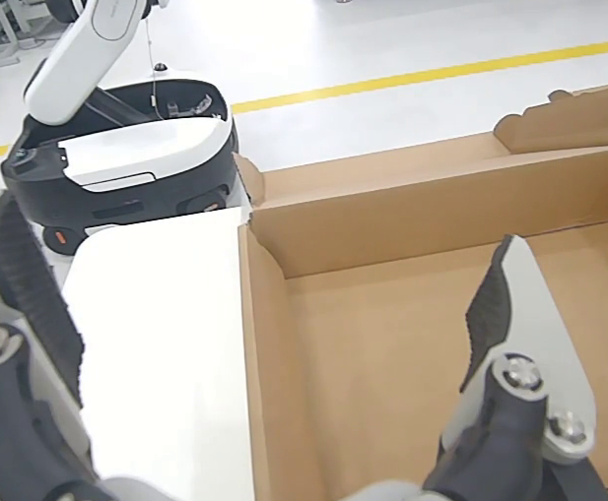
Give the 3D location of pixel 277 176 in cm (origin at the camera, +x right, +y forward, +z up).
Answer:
(-3.5, 61.5, 9.7)

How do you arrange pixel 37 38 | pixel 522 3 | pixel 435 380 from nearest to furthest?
pixel 435 380, pixel 522 3, pixel 37 38

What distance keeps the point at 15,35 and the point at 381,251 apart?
3.697 meters

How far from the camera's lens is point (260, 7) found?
2.937 m

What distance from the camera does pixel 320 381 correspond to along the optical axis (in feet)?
1.091

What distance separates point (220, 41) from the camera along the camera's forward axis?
2.631 meters

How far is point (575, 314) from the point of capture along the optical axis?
13.78 inches

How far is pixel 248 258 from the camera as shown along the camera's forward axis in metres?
0.332

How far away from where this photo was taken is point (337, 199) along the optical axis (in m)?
0.379

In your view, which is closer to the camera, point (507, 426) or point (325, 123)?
point (507, 426)

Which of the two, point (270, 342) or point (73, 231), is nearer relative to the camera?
point (270, 342)

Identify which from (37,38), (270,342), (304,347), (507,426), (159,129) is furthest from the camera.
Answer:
(37,38)

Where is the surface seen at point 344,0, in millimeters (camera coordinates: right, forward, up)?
(254, 2806, 1532)

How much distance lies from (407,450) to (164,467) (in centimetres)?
15.8

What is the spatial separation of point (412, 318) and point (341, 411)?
0.092 metres

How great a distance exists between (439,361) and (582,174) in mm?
195

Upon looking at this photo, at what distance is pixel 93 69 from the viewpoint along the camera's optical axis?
1.217 metres

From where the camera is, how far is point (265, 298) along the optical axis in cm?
32.8

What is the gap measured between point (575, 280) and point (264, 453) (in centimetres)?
27.4

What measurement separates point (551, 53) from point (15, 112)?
2648 mm

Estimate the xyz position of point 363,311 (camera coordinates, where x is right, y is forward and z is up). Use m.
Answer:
(0.045, 0.373, -0.046)

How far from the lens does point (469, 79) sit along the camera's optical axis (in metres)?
2.003

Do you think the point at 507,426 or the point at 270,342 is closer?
the point at 507,426
